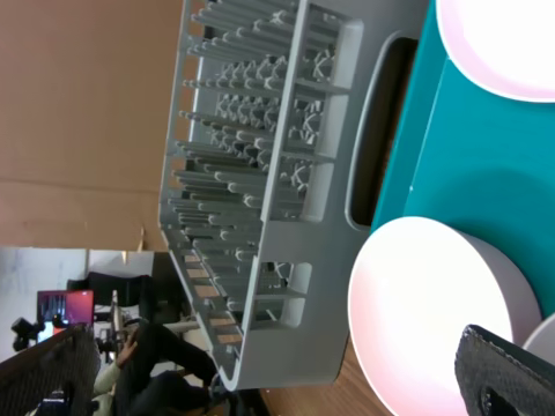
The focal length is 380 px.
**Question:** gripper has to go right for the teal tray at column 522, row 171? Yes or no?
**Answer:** yes

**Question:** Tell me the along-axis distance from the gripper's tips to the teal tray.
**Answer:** Roughly 13.1 centimetres ahead of the tips.

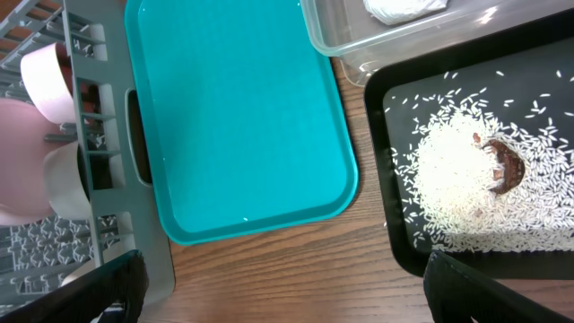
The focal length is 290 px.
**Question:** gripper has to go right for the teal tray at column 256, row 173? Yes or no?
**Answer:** no

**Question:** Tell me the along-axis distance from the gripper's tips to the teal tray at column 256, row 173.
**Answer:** Roughly 25.8 centimetres ahead of the tips.

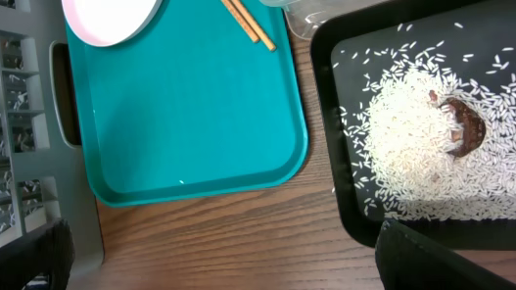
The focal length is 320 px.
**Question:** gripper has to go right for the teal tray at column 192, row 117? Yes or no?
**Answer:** no

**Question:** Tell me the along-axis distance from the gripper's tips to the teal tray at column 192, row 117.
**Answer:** Roughly 26.6 centimetres ahead of the tips.

